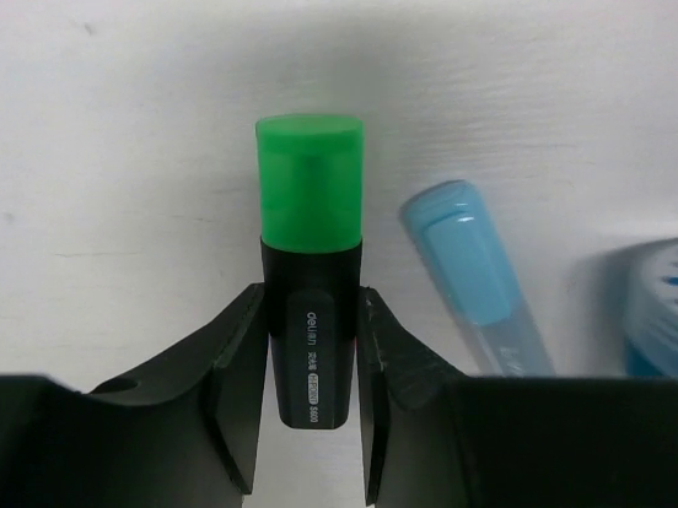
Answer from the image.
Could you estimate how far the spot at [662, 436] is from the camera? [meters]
Approximately 0.033 m
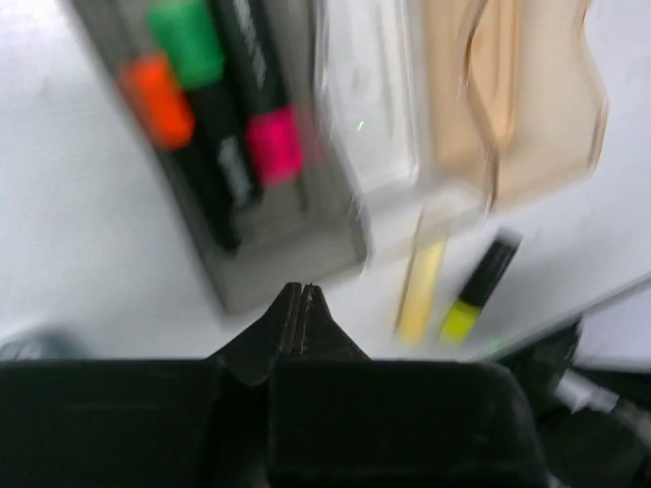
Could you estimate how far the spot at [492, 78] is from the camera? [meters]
Approximately 0.258 m
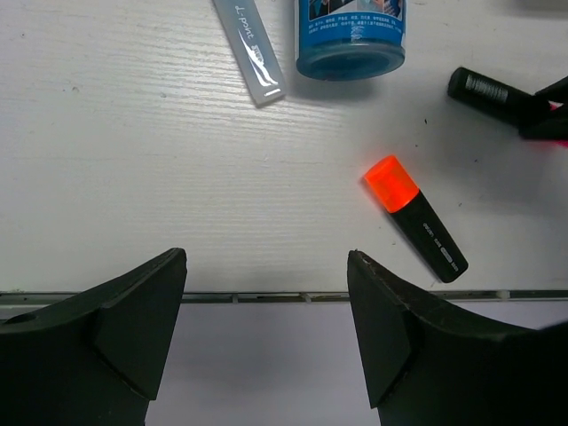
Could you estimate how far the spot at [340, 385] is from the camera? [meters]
Approximately 0.265 m
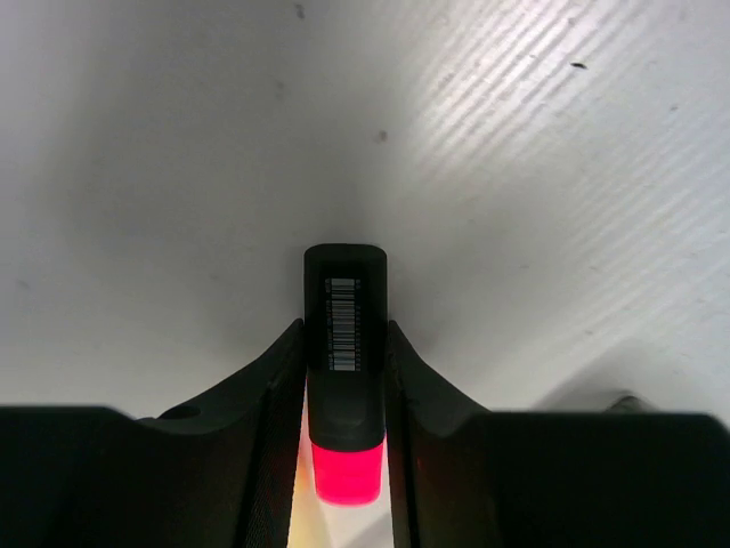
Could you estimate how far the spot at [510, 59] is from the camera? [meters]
Approximately 0.108 m
